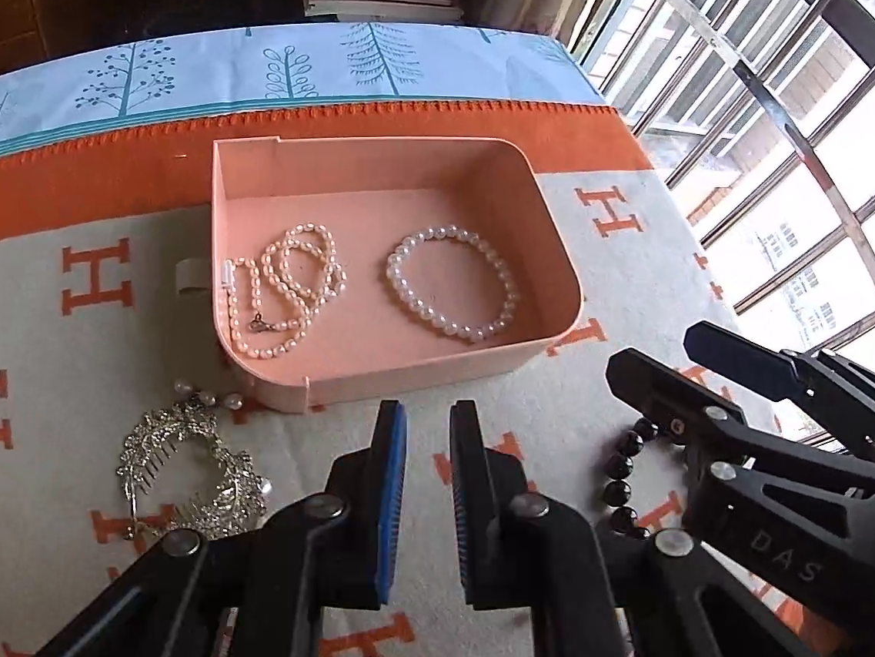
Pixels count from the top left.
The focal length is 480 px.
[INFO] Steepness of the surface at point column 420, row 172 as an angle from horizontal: 88°
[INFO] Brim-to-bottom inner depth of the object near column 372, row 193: 1.7 inches
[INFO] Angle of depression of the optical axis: 62°
